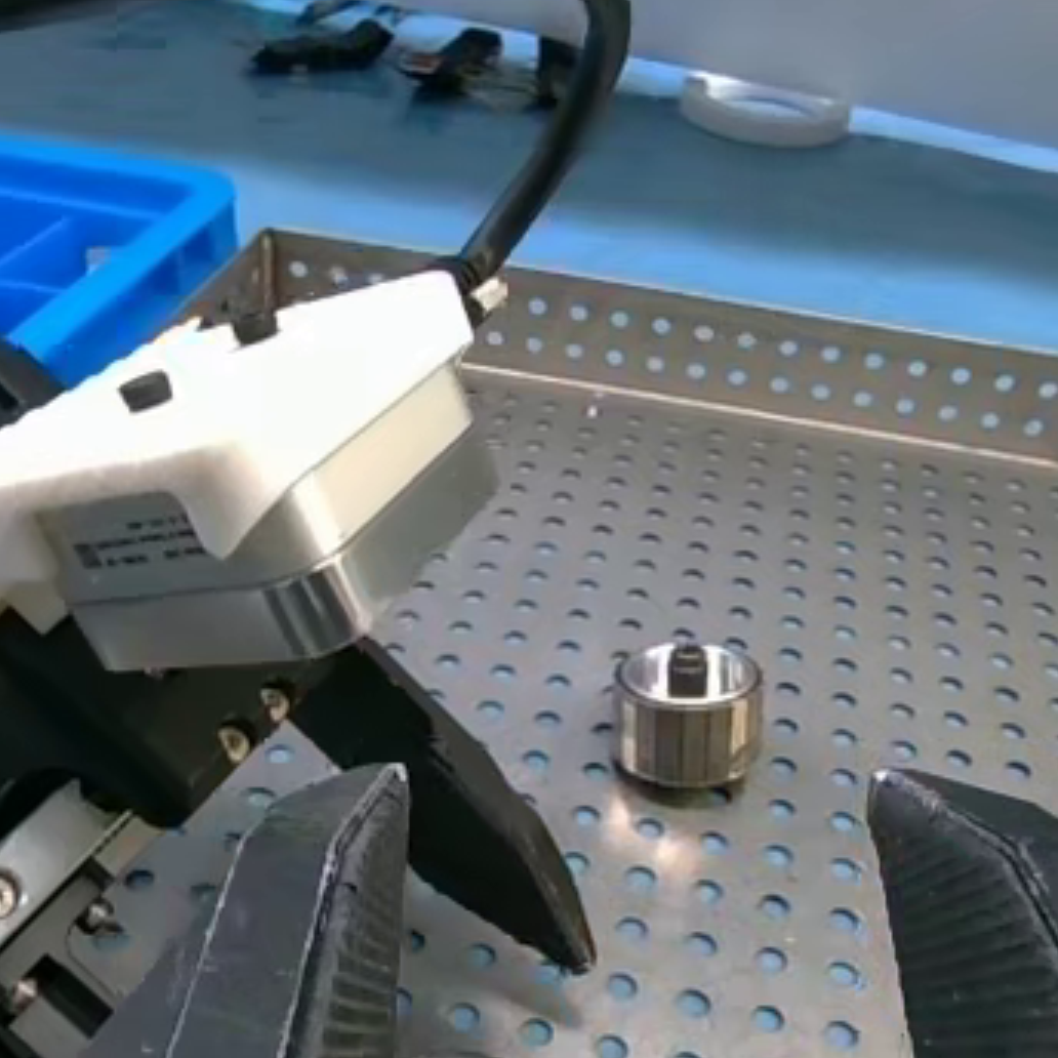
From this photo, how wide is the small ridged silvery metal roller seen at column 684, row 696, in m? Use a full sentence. Side to side, the width of the small ridged silvery metal roller seen at column 684, row 696 is about 0.034 meters.
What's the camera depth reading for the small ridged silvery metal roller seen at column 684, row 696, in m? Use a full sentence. The depth of the small ridged silvery metal roller seen at column 684, row 696 is 0.290 meters.
